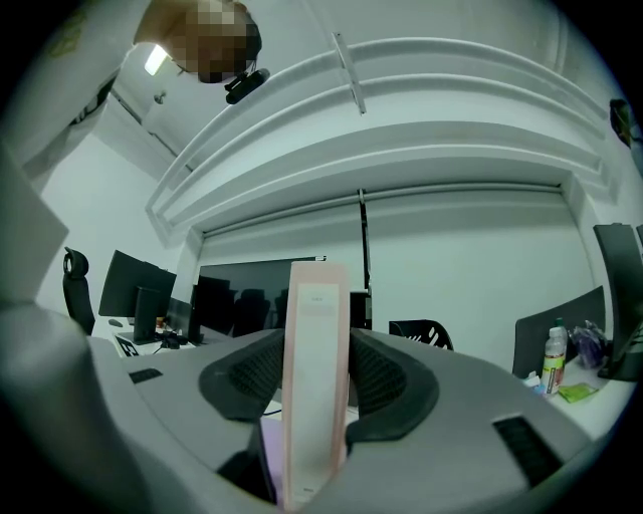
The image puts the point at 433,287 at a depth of 23.5 inches.
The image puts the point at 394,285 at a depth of 26.6 inches.
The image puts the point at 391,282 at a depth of 27.0 inches.
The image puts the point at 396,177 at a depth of 29.9 inches.
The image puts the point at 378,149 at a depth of 31.0 inches.
